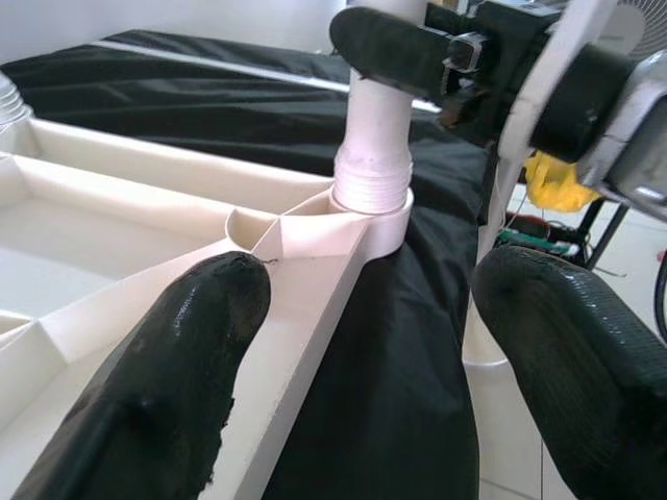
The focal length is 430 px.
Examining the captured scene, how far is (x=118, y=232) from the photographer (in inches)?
9.87

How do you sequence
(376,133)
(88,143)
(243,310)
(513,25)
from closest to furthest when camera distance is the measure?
(243,310), (513,25), (376,133), (88,143)

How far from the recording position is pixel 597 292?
71mm

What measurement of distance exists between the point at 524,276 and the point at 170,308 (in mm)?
66

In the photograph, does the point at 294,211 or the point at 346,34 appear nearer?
the point at 346,34

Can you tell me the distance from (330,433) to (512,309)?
123 millimetres

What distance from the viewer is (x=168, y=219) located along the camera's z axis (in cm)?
25.4

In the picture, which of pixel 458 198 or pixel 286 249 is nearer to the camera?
pixel 286 249

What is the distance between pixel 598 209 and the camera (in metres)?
1.02

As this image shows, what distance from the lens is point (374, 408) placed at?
0.19 meters

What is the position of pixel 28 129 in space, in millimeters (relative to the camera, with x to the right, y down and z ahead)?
(-237, -93, 300)

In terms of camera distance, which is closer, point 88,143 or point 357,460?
point 357,460

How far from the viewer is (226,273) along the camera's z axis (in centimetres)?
8.4

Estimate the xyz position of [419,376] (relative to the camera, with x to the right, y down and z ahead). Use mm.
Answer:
(37, 61, 205)

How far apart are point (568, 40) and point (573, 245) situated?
104.5 centimetres

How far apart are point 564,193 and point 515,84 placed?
2.601 feet

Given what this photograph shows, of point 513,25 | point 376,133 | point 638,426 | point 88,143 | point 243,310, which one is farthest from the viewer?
point 88,143

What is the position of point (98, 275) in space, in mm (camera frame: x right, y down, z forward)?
(-135, 12, 222)

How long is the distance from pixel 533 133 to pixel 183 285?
0.509 ft

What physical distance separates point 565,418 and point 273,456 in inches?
5.04

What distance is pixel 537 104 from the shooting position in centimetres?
16.2

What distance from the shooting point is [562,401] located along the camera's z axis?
6.9 cm

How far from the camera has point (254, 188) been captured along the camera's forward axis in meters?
0.29
